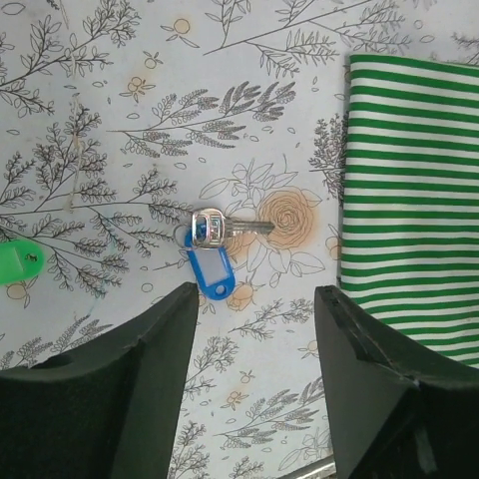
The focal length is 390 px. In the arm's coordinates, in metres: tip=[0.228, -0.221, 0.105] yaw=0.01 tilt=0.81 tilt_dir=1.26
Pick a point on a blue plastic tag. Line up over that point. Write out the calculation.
Blue plastic tag: pixel (212, 263)
Spot straight below the gripper: (208, 257)
Offset right in the image ≈ 0.002 m
Offset up in the image ≈ -0.004 m
Image right, in the arm's axes = (cos(yaw), sin(yaw)) = (cos(0.01), sin(0.01)) = (1.000, 0.010)
Image up, in the arm's axes = (-sin(yaw), cos(yaw)) = (-0.010, 1.000)
Move = offset right · image right + offset up · image up = 0.002 · (1.000, 0.010) + (-0.004) · (-0.010, 1.000) = (0.002, -0.004) m
New position = tip + move = (0.228, -0.221) + (0.002, -0.004) = (0.230, -0.225) m
Length of the move = √(0.002² + (-0.004)²) = 0.004 m
Lined up to begin with (within 0.02 m)? 0.004 < 0.02, so yes
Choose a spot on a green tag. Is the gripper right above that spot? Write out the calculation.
Green tag: pixel (5, 263)
Spot straight below the gripper: (208, 257)
Offset right in the image ≈ -0.109 m
Offset up in the image ≈ 0.001 m
Image right, in the arm's axes = (cos(yaw), sin(yaw)) = (cos(0.01), sin(0.01)) = (1.000, 0.010)
Image up, in the arm's axes = (-sin(yaw), cos(yaw)) = (-0.010, 1.000)
Move = offset right · image right + offset up · image up = -0.109 · (1.000, 0.010) + 0.001 · (-0.010, 1.000) = (-0.109, 0.000) m
New position = tip + move = (0.228, -0.221) + (-0.109, 0.000) = (0.119, -0.221) m
Length of the move = √((-0.109)² + 0.000²) = 0.109 m
Lined up (within 0.02 m)? 0.109 ≥ 0.02, so no
